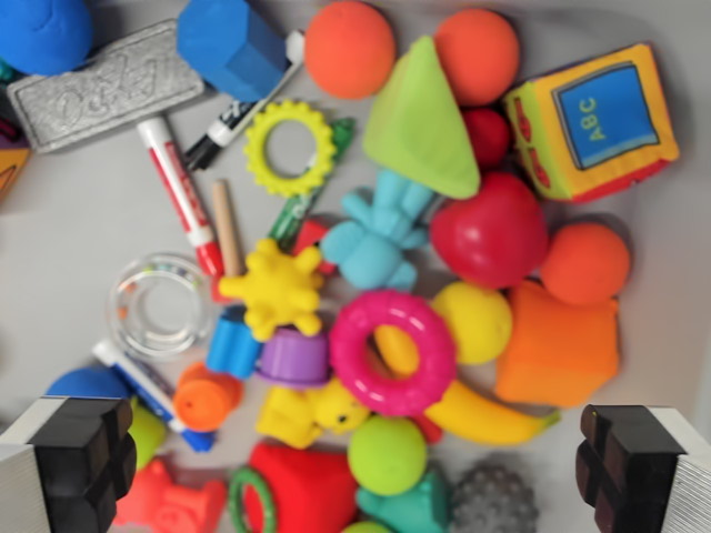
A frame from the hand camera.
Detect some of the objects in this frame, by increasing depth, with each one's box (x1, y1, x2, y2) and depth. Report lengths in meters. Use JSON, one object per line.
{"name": "green triangular pyramid", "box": [363, 37, 480, 199], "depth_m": 0.338}
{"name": "ABC toy cube", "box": [504, 43, 679, 202], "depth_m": 0.347}
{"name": "red ball", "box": [304, 1, 397, 99], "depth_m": 0.357}
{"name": "red ball", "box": [434, 8, 520, 107], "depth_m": 0.359}
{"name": "red ball", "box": [430, 172, 548, 289], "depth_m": 0.369}
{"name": "red ball", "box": [463, 108, 511, 171], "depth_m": 0.377}
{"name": "red ball", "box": [540, 222, 631, 305], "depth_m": 0.392}
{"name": "red marker", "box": [138, 117, 223, 278], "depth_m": 0.399}
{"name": "yellow gear ring", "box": [244, 100, 336, 198], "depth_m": 0.407}
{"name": "magenta ring toy", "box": [330, 290, 457, 416], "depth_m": 0.409}
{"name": "purple toy cup", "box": [257, 328, 329, 390], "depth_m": 0.412}
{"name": "gray spiky ball", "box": [450, 463, 539, 533], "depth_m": 0.435}
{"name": "yellow toy banana", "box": [424, 381, 560, 445], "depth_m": 0.436}
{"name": "clear ring rattle", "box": [108, 254, 212, 361], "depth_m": 0.445}

